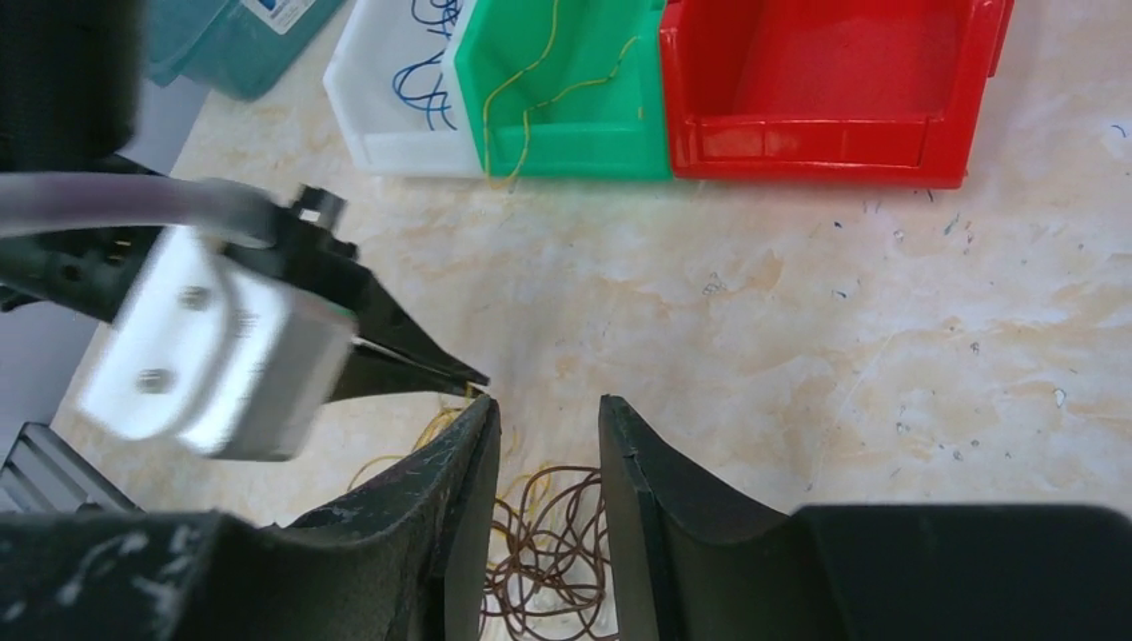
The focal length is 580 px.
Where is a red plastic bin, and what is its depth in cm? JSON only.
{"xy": [822, 90], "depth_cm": 28.6}
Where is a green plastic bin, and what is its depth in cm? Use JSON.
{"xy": [600, 139], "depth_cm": 29.3}
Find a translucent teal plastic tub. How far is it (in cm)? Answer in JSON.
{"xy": [230, 43], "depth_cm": 52.9}
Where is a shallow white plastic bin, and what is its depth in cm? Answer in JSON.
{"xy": [398, 146], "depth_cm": 37.8}
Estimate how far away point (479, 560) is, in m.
0.109
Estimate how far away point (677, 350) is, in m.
0.283
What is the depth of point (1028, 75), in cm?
24.4
